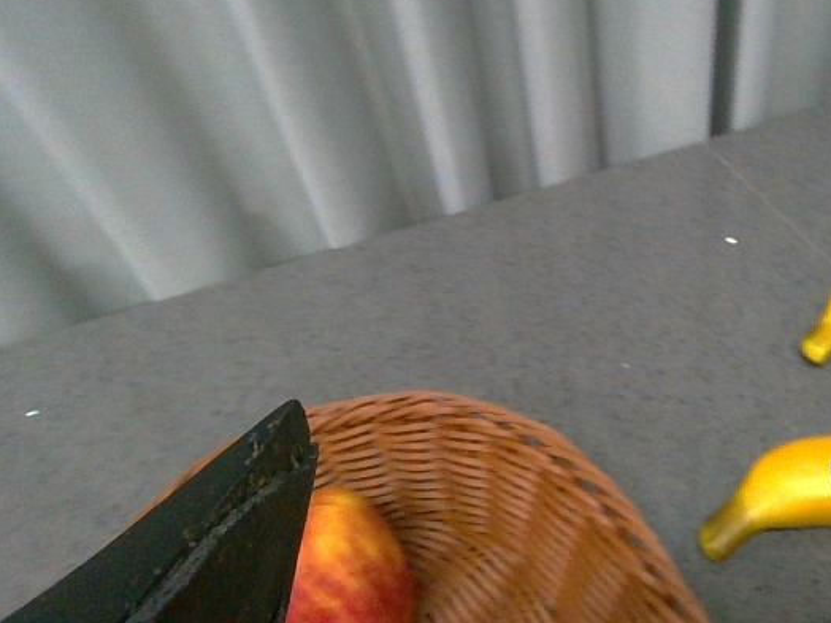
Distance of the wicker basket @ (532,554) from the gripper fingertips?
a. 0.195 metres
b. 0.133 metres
a.
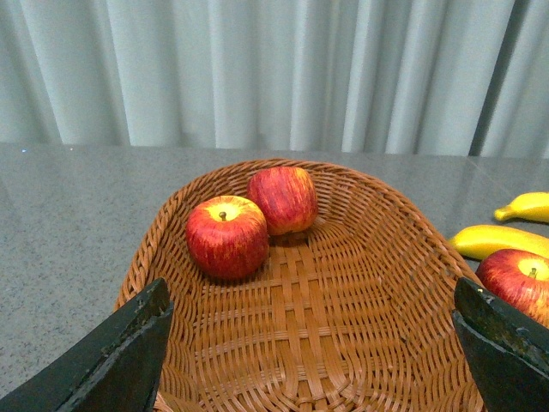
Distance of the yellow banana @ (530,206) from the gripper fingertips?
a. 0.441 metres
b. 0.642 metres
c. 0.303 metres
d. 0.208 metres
a.
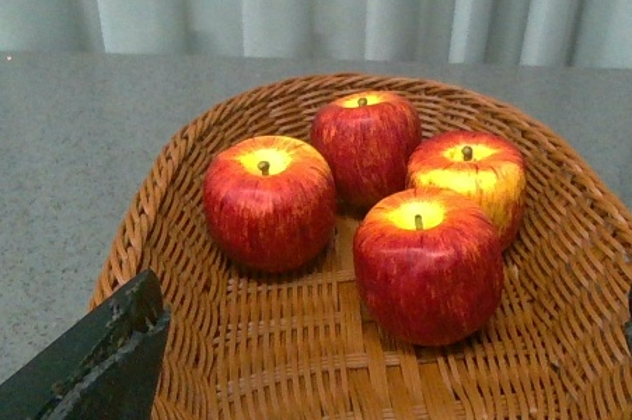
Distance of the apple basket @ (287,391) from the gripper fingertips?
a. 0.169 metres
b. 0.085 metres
a.
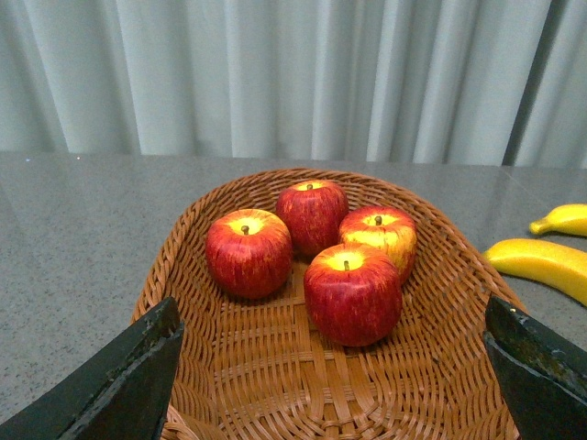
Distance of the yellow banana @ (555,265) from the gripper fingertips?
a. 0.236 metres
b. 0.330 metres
b.
